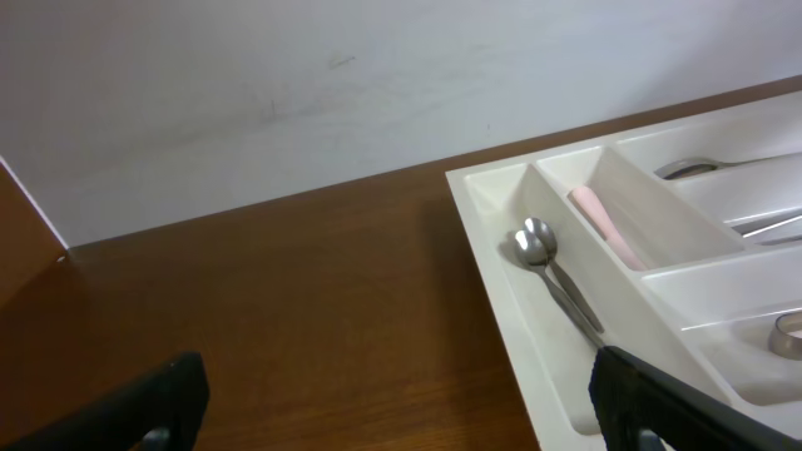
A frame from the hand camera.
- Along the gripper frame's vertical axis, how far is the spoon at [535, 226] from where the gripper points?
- down: 93 millimeters
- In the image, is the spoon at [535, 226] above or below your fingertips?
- above
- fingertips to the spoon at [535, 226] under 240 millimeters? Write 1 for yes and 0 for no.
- 0
